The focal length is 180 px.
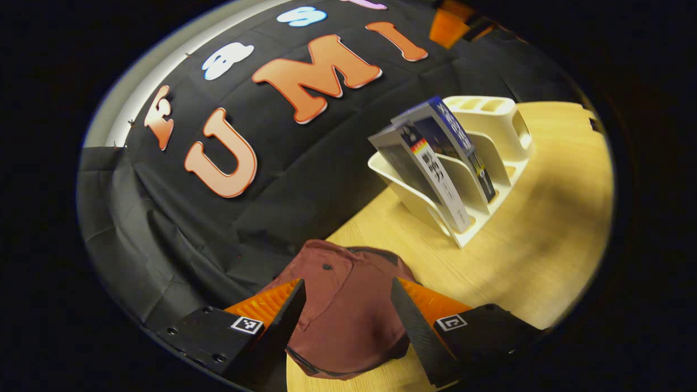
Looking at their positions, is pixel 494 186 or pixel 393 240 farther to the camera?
pixel 393 240

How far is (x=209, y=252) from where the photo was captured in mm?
536

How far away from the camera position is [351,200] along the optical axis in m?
0.686

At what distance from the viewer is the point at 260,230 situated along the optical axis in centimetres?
65.4

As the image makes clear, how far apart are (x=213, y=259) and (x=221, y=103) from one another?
2.158 feet

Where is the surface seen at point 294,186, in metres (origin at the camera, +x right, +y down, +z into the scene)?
(-0.189, -0.040, 0.604)

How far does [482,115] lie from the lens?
0.929 feet

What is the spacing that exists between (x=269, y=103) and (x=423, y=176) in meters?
0.516

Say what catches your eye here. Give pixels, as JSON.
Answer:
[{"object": "maroon schoolbag", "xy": [345, 313]}, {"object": "wooden table", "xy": [547, 240]}, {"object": "white bookshelf", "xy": [494, 152]}]

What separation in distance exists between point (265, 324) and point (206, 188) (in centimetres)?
70.3

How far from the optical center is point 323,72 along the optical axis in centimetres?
46.0

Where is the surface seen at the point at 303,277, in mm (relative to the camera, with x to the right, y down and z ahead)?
(-111, 228, 390)

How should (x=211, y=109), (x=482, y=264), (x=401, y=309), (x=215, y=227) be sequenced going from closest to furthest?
1. (x=401, y=309)
2. (x=482, y=264)
3. (x=211, y=109)
4. (x=215, y=227)

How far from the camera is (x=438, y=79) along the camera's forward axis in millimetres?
559

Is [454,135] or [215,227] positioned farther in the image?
[215,227]

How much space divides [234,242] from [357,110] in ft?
2.536

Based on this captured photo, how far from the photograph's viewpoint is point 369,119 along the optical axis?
572 millimetres

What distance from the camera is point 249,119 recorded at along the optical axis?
0.469m
